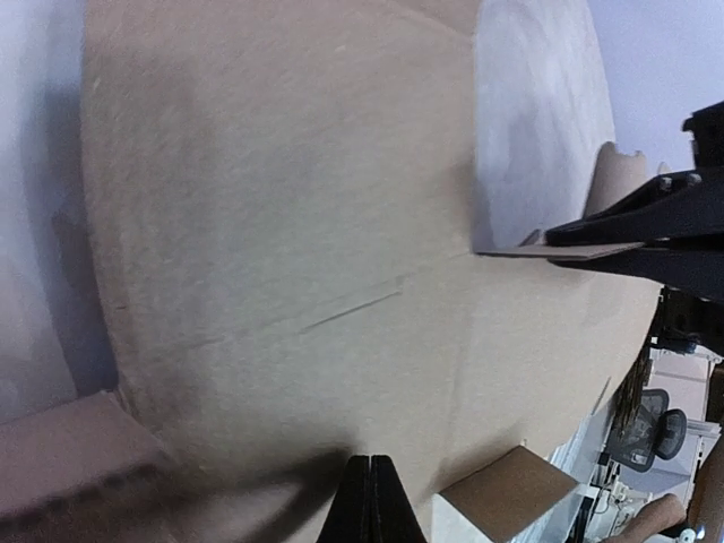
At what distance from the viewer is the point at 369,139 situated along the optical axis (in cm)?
9.9

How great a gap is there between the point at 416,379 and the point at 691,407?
454.7cm

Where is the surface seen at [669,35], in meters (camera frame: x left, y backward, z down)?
(-0.390, -0.339, -0.302)

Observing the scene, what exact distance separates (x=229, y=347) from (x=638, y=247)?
0.12m

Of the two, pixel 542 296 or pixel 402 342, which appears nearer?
pixel 402 342

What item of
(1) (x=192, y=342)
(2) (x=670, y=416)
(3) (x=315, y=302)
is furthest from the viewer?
(2) (x=670, y=416)

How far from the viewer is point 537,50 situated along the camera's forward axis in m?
0.20

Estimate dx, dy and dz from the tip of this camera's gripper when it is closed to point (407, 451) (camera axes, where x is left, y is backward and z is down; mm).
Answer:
(-14, -34, 11)

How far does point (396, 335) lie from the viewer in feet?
0.37

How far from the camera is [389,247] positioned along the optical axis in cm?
10.8

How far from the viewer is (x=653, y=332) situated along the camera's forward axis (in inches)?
16.43

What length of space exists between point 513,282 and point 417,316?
61 millimetres

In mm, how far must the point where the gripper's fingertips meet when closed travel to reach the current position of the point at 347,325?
38

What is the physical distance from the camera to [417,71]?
0.11 meters

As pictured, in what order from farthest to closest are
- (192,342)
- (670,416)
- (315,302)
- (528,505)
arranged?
(670,416)
(528,505)
(315,302)
(192,342)

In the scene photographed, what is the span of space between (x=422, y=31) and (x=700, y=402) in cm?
463.5

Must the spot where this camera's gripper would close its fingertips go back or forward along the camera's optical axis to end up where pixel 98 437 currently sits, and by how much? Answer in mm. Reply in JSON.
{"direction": "back", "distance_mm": 35}

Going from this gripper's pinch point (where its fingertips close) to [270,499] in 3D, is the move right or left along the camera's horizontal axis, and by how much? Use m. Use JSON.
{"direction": "left", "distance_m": 0.025}

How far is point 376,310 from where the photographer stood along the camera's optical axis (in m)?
0.11

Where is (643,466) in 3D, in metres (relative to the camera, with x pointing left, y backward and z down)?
(-1.668, -1.773, 1.158)

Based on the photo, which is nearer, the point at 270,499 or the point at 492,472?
the point at 270,499

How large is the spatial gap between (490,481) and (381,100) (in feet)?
0.53

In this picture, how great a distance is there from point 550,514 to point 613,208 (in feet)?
1.39

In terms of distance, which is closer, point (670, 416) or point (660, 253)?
point (660, 253)

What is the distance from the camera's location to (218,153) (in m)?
0.07

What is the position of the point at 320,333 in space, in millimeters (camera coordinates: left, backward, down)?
(10, -94, 15)

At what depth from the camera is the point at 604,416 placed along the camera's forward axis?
0.63m
